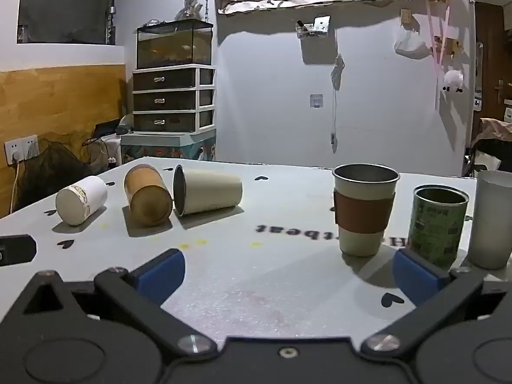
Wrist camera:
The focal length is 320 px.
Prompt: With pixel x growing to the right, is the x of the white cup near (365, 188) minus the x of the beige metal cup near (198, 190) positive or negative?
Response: positive

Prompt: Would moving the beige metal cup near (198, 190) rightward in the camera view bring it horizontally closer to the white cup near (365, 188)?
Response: yes

